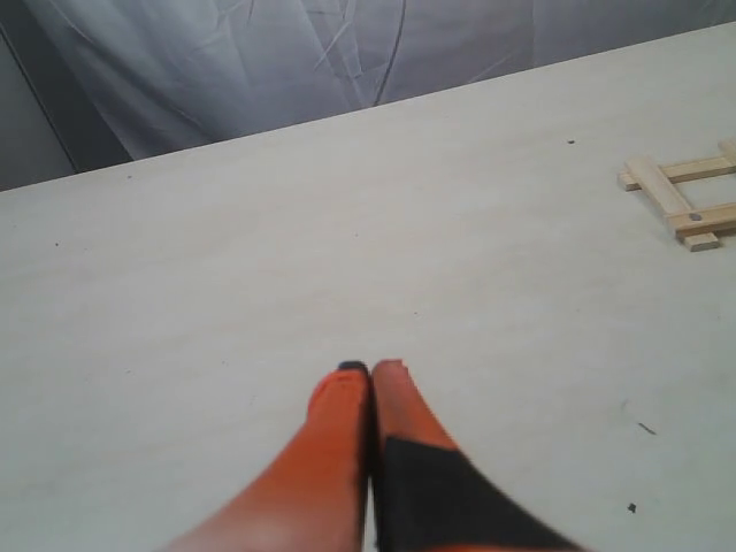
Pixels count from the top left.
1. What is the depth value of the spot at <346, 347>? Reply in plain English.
It's roughly 0.365 m from the lens.
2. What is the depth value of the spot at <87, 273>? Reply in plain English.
It's roughly 0.492 m from the lens.
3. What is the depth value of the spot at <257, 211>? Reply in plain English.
It's roughly 0.530 m from the lens.
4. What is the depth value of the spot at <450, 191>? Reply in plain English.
It's roughly 0.497 m from the lens.
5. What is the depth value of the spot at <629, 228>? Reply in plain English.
It's roughly 0.411 m from the lens.
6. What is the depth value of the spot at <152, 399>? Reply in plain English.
It's roughly 0.359 m from the lens.
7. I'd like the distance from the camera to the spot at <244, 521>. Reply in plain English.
That's 0.064 m.
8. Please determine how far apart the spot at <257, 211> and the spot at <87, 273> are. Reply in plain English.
roughly 0.154 m
